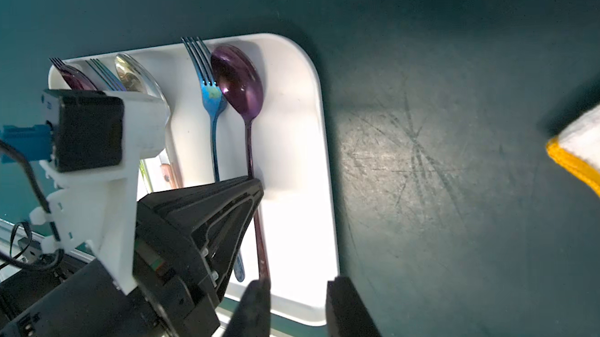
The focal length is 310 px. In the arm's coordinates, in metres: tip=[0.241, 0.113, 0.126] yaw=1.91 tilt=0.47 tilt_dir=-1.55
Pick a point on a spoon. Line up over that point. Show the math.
Spoon: at (236, 76)
Spot straight below the gripper: (380, 162)
Error right in the picture ~ -0.096 m
Error up in the picture ~ 0.048 m
Picture right, in the arm's axes = (cos(yaw), sin(yaw)) = (cos(1.91), sin(1.91)) = (-0.333, 0.943)
Picture up, in the arm's axes = (-sin(yaw), cos(yaw)) = (-0.943, -0.333)
Move = error right * picture right + error up * picture up = -0.096 * (-0.333, 0.943) + 0.048 * (-0.943, -0.333) = (-0.013, -0.107) m
New position = tip + move = (0.241, 0.113) + (-0.013, -0.107) = (0.228, 0.006) m
Distance to move = sqrt((-0.013)**2 + (-0.107)**2) = 0.108 m
Lined up already (within 0.02 m)? 0.108 >= 0.02, so no
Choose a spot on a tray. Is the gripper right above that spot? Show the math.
Tray: at (290, 157)
Spot straight below the gripper: (380, 162)
Error right in the picture ~ -0.063 m
Error up in the picture ~ -0.007 m
Picture right, in the arm's axes = (cos(yaw), sin(yaw)) = (cos(1.91), sin(1.91)) = (-0.333, 0.943)
Picture up, in the arm's axes = (-sin(yaw), cos(yaw)) = (-0.943, -0.333)
Move = error right * picture right + error up * picture up = -0.063 * (-0.333, 0.943) + (-0.007) * (-0.943, -0.333) = (0.028, -0.057) m
New position = tip + move = (0.241, 0.113) + (0.028, -0.057) = (0.269, 0.056) m
Distance to move = sqrt(0.028**2 + (-0.057)**2) = 0.064 m
Lined up (within 0.02 m)? 0.064 >= 0.02, so no
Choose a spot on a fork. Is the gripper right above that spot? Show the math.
Fork: at (200, 55)
Spot straight below the gripper: (380, 162)
Error right in the picture ~ -0.131 m
Error up in the picture ~ 0.058 m
Picture right, in the arm's axes = (cos(yaw), sin(yaw)) = (cos(1.91), sin(1.91)) = (-0.333, 0.943)
Picture up, in the arm's axes = (-sin(yaw), cos(yaw)) = (-0.943, -0.333)
Move = error right * picture right + error up * picture up = -0.131 * (-0.333, 0.943) + 0.058 * (-0.943, -0.333) = (-0.011, -0.143) m
New position = tip + move = (0.241, 0.113) + (-0.011, -0.143) = (0.230, -0.030) m
Distance to move = sqrt((-0.011)**2 + (-0.143)**2) = 0.143 m
Lined up (within 0.02 m)? 0.143 >= 0.02, so no
